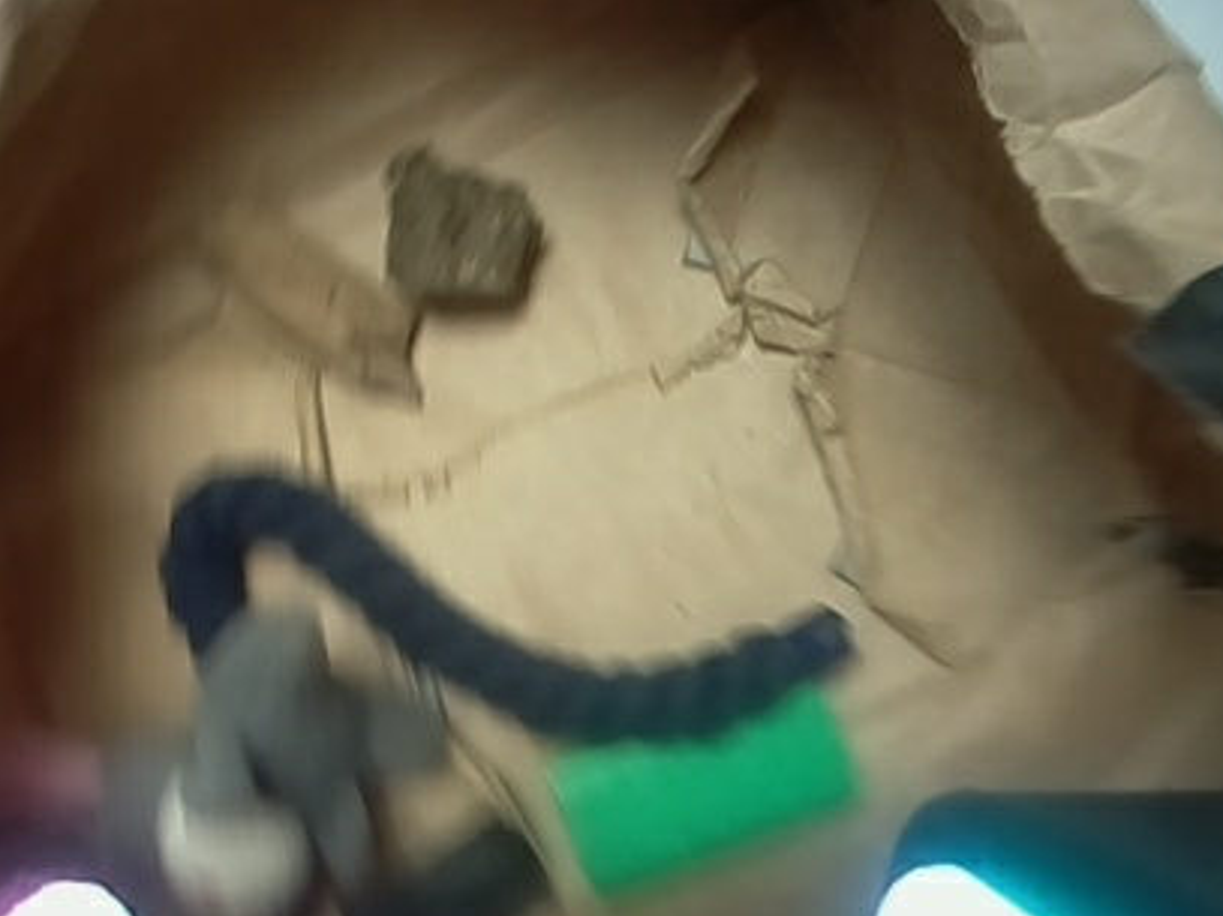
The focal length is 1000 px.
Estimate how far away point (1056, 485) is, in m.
0.212
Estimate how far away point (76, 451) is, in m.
0.248
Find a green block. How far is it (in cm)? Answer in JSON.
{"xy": [704, 797], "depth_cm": 20.6}
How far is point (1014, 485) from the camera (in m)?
0.214
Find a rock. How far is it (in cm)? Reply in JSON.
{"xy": [467, 232], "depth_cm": 22.1}
